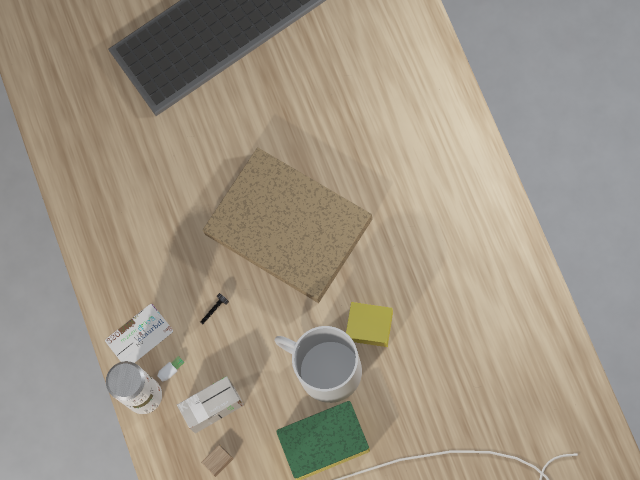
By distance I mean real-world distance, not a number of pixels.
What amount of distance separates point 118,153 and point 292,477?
546 millimetres

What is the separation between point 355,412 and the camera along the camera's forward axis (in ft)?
6.77

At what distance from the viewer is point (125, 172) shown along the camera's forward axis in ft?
7.16

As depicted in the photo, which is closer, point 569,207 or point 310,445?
point 310,445

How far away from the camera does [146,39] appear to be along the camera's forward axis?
7.272 ft

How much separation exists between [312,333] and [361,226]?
187mm

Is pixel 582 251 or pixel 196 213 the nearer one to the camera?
pixel 196 213

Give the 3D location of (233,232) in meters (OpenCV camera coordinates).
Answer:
(-0.124, -0.011, 2.115)

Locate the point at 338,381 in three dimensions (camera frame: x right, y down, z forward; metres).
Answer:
(0.026, 0.199, 2.072)

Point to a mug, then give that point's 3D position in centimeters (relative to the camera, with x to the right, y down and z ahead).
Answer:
(325, 363), at (0.8, 17.4, 208.0)

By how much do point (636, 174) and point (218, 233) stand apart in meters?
1.02

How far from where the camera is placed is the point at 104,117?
220.8cm

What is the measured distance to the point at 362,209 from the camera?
6.917ft

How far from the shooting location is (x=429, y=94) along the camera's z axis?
7.137ft

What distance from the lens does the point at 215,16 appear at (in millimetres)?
2220

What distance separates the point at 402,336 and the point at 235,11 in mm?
554

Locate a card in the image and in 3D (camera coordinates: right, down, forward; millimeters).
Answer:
(139, 335), at (-259, 137, 2116)

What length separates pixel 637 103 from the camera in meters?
2.83

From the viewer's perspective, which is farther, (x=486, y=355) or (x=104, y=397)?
(x=104, y=397)
